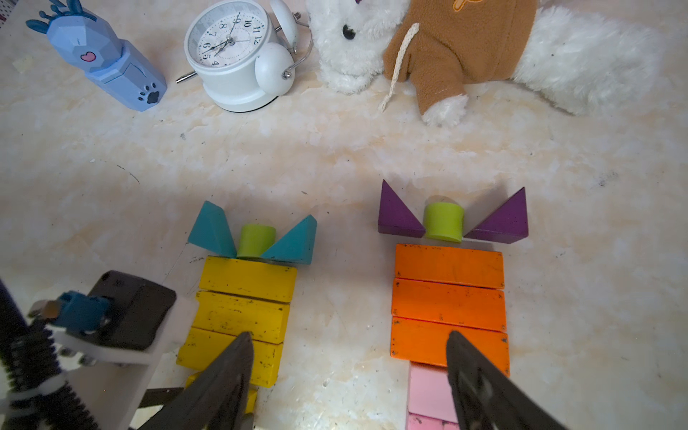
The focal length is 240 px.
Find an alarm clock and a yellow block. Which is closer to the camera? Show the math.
Alarm clock: pixel (237, 52), depth ≈ 27.1 cm
Yellow block: pixel (256, 280), depth ≈ 22.7 cm
Comparison: 22.7 < 27.1
Answer: yellow block
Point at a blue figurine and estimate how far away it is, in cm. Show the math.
Location: (84, 41)
Endpoints: (84, 70), (116, 35)
Span in the image = √((116 - 84)² + (70 - 35)²) = 47 px
Physical span ≈ 5.1 cm
Depth = focal length × physical span / span in the image = 240 × 5.1 / 47 = 26.0 cm
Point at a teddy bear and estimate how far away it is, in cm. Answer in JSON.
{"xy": [586, 58], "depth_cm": 20.3}
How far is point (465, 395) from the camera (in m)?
0.087
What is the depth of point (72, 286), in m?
0.264
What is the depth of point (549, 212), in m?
0.225
